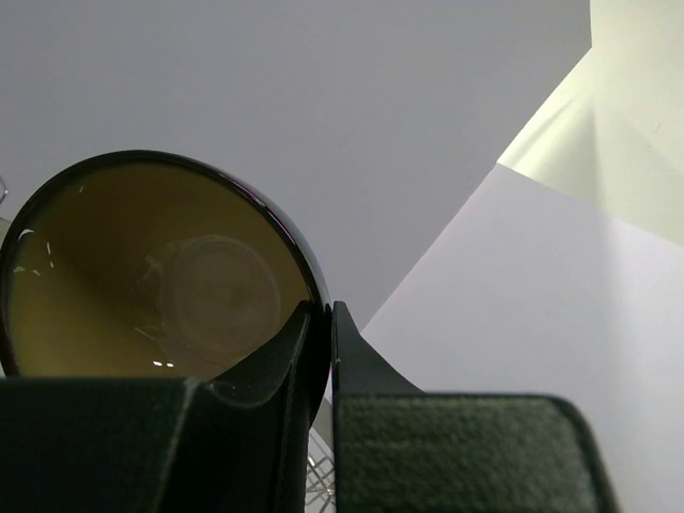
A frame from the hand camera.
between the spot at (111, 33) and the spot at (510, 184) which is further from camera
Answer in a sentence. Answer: From the camera's viewpoint, the farther of the spot at (111, 33) and the spot at (510, 184) is the spot at (510, 184).
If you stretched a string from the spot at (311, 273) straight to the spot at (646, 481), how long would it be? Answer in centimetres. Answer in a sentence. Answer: Taking depth into account, the spot at (311, 273) and the spot at (646, 481) are 69.1 cm apart.
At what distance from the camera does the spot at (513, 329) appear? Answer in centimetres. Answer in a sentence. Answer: The estimated depth of the spot at (513, 329) from the camera is 74.5 cm.
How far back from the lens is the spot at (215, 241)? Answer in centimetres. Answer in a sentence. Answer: The spot at (215, 241) sits 17.9 cm from the camera.
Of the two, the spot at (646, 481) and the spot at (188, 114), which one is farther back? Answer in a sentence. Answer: Out of the spot at (646, 481) and the spot at (188, 114), the one further from the camera is the spot at (646, 481).
